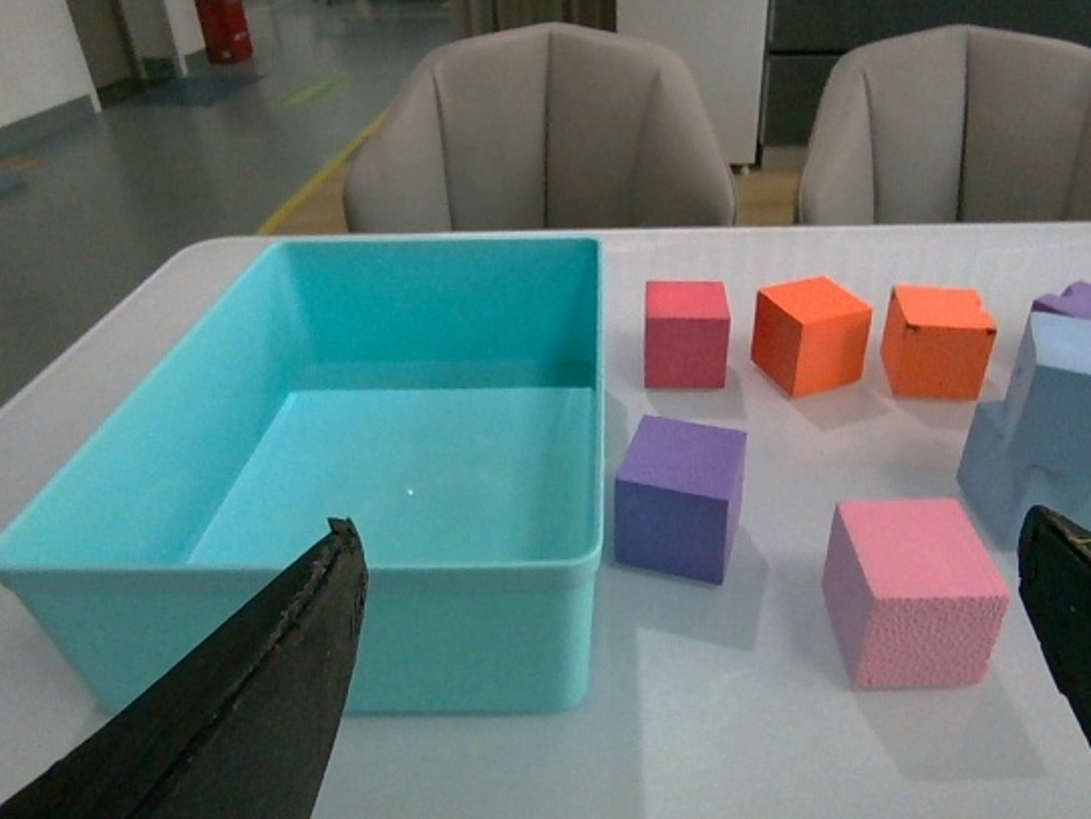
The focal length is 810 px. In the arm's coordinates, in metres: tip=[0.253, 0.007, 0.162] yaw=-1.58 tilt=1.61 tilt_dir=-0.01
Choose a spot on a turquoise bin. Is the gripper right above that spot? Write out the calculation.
Turquoise bin: at (387, 548)
Spot straight below the gripper: below the picture
Error right in the picture ≈ -0.117 m
Error up in the picture ≈ 0.266 m
Picture right, in the arm's axes = (cos(yaw), sin(yaw)) = (cos(-1.58), sin(-1.58)) = (-0.009, -1.000)
Picture up, in the arm's axes = (-sin(yaw), cos(yaw)) = (1.000, -0.009)
Move = error right × picture right + error up × picture up = -0.117 × (-0.009, -1.000) + 0.266 × (1.000, -0.009) = (0.267, 0.115) m
New position = tip + move = (0.253, 0.007) + (0.267, 0.115) = (0.520, 0.122) m
Length of the move = √(0.267² + 0.115²) = 0.291 m
Lined up (within 0.02 m)? 0.291 ≥ 0.02, so no
